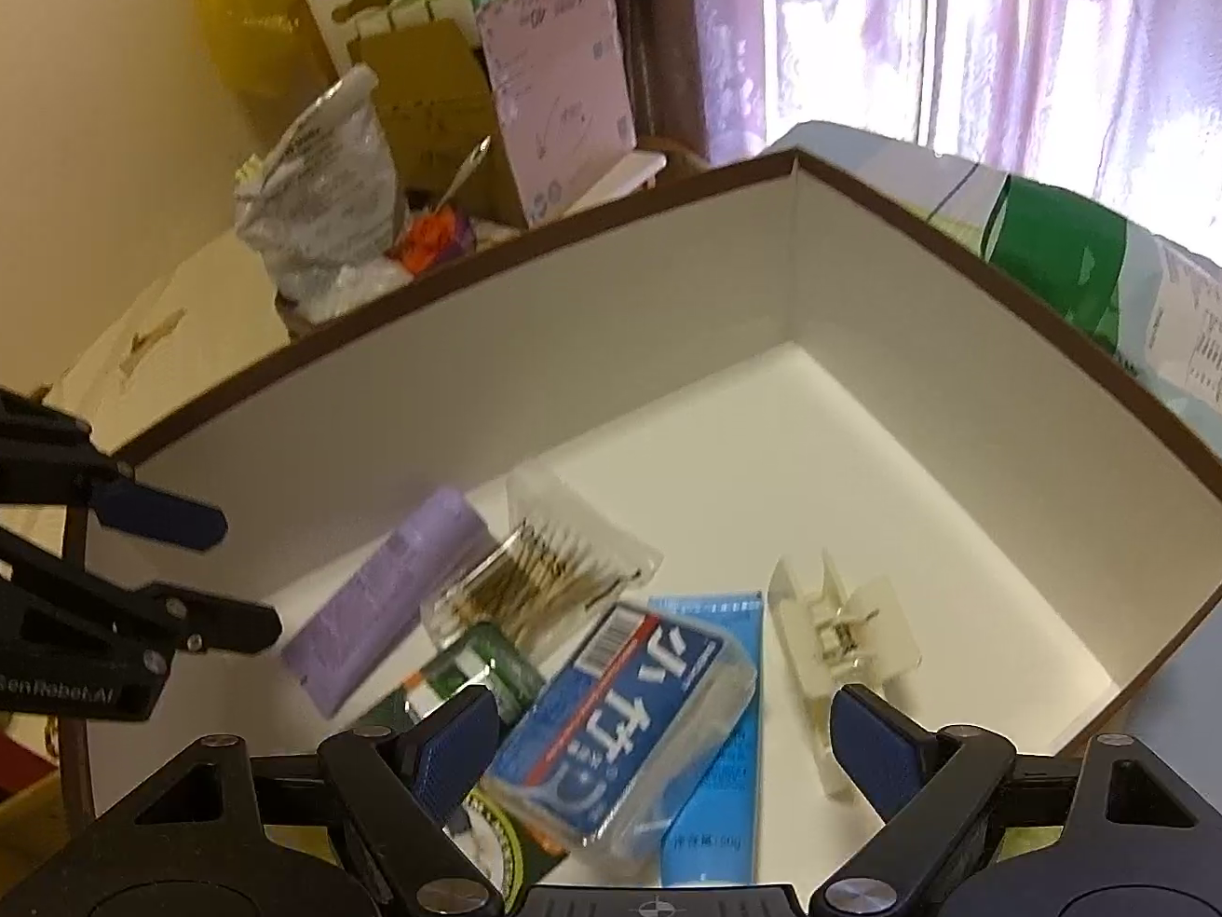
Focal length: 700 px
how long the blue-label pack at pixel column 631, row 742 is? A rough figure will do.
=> approx. 8 cm
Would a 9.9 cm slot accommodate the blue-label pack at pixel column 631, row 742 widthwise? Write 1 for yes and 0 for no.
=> 1
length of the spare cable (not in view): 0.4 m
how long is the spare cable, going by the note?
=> the spare cable is 0.4 m long.
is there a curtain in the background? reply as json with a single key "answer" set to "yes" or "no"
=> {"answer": "yes"}
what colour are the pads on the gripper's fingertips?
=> dark blue
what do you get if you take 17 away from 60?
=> 43
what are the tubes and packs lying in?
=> a white open box with brown edges
